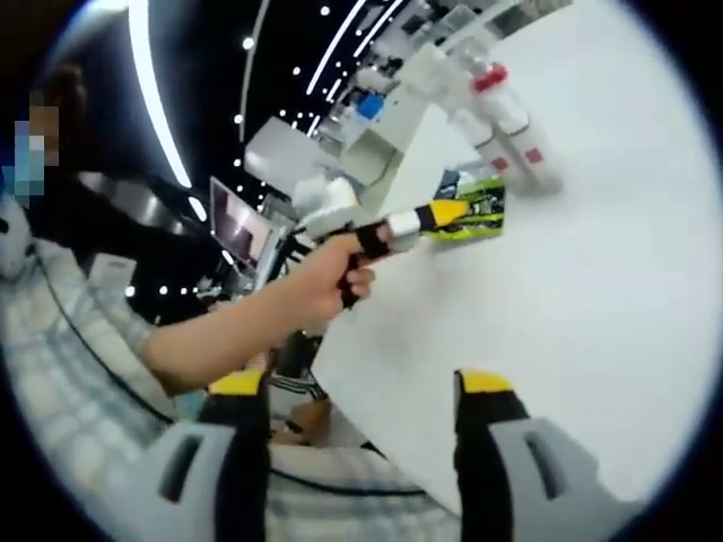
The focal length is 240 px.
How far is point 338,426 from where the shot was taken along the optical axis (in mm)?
539

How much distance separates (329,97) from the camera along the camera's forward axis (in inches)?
188.54

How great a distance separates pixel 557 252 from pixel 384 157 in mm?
3783

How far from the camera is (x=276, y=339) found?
0.734ft

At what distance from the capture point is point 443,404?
186mm

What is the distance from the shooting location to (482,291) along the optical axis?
8.47 inches

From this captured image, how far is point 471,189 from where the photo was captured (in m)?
0.292

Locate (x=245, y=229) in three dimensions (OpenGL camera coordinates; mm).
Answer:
(-332, 113, -611)

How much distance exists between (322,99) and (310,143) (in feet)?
6.147

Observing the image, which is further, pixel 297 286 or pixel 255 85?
pixel 255 85

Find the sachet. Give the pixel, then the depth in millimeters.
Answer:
[480, 210], 258 millimeters

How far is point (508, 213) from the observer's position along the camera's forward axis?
22.5 centimetres

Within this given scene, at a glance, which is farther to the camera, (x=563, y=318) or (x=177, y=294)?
(x=177, y=294)

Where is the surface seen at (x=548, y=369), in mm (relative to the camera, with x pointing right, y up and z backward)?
(135, -73, -120)

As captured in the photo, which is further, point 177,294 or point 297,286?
point 177,294

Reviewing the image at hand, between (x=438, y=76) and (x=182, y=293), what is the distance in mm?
5759

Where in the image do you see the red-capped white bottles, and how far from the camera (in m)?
(508, 119), 0.139 m

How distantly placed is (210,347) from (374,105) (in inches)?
120.47

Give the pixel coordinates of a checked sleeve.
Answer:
(68, 373)

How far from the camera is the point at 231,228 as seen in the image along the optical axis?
641 millimetres
